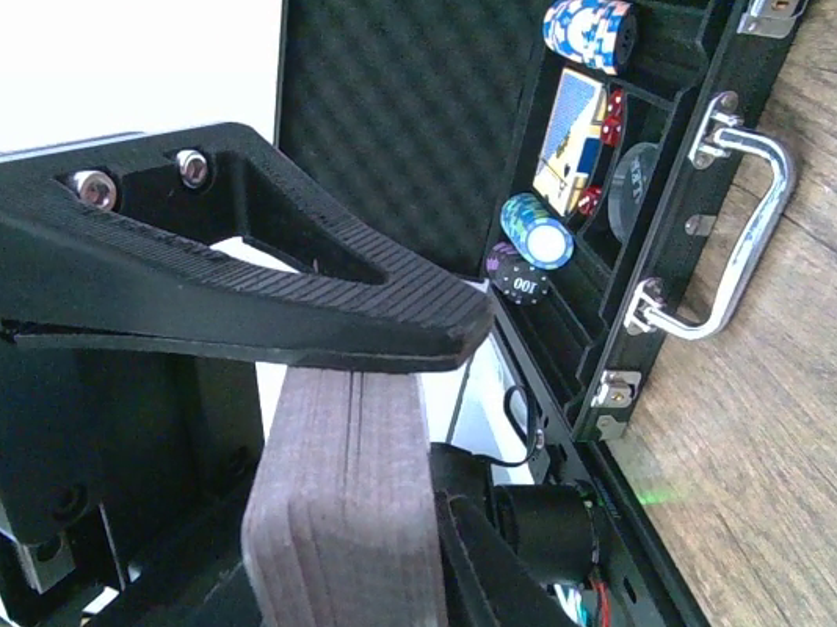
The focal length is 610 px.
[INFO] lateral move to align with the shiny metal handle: Right 156 millimetres.
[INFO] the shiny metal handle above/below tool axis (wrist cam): Up 26 millimetres.
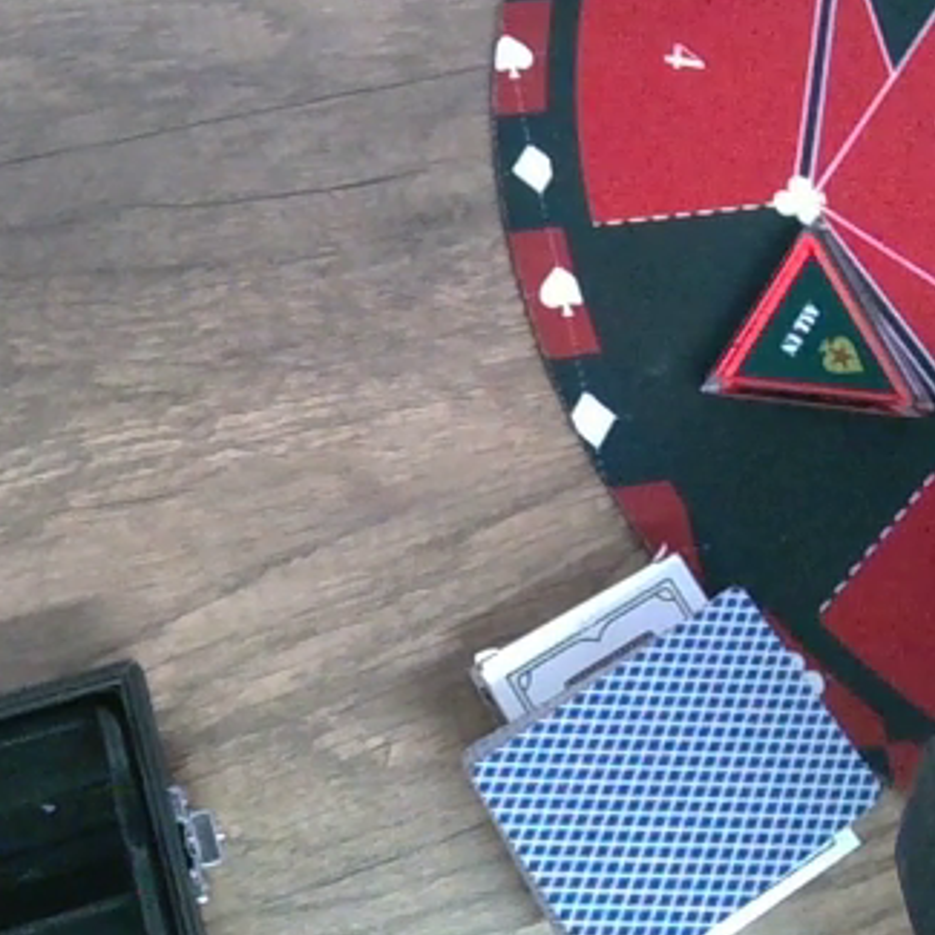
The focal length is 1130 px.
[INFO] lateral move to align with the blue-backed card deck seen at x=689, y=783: Right 76 millimetres.
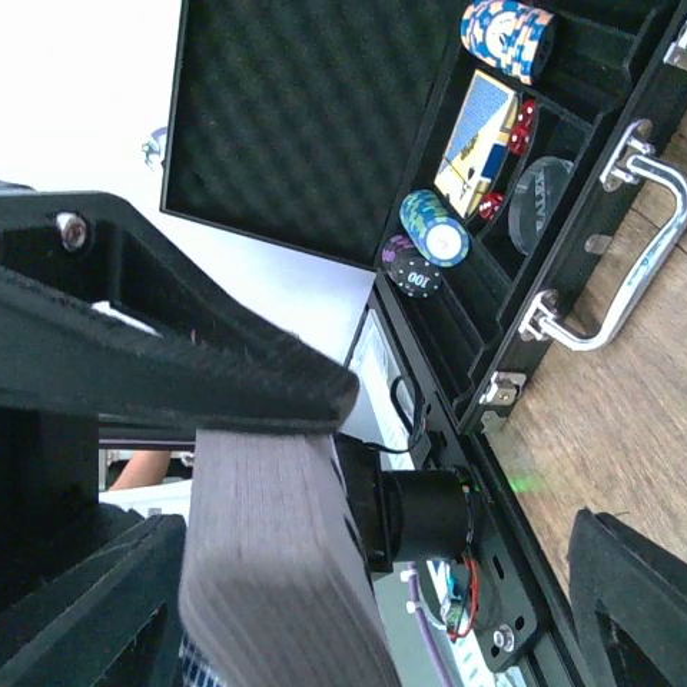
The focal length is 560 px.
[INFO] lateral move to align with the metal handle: Right 121 millimetres.
